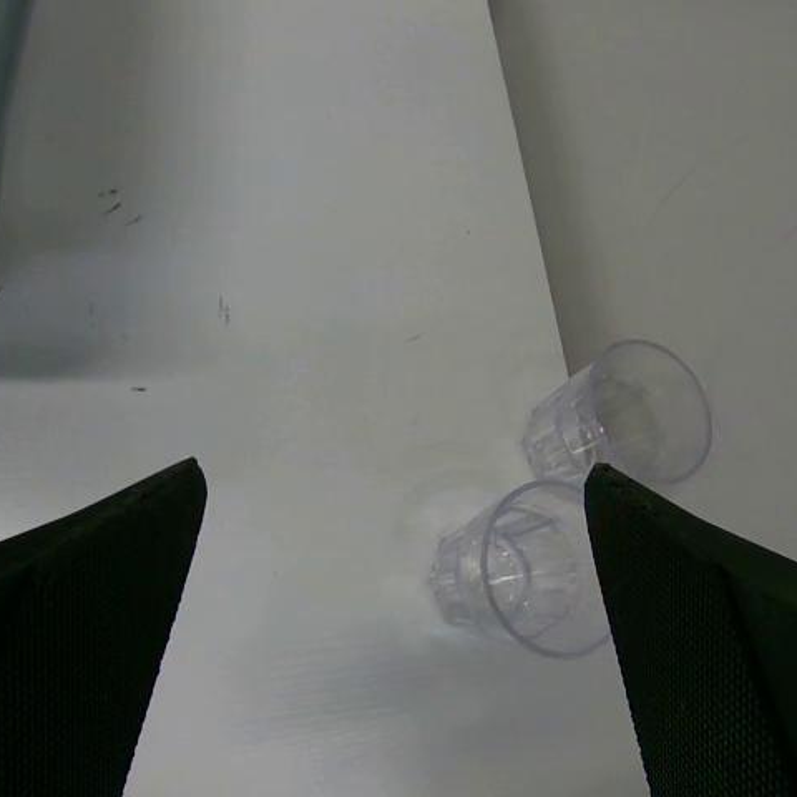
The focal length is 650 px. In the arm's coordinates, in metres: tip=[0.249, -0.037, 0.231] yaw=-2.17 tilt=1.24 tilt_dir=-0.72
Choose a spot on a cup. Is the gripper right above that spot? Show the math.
Cup: pixel (633, 410)
Spot straight below the gripper: (273, 566)
Gap right in the picture: about 0.215 m
Gap up in the picture: about 0.101 m
Picture right, in the arm's axes = (cos(yaw), sin(yaw)) = (cos(-2.17), sin(-2.17)) = (-0.564, -0.826)
Picture up, in the arm's axes = (-sin(yaw), cos(yaw)) = (0.826, -0.564)
Move = gap right * picture right + gap up * picture up = 0.215 * (-0.564, -0.826) + 0.101 * (0.826, -0.564) = (-0.038, -0.235) m
New position = tip + move = (0.249, -0.037) + (-0.038, -0.235) = (0.211, -0.272) m
Distance to move = sqrt((-0.038)^2 + (-0.235)^2) = 0.238 m
Lined up (within 0.02 m)? 0.238 >= 0.02, so no
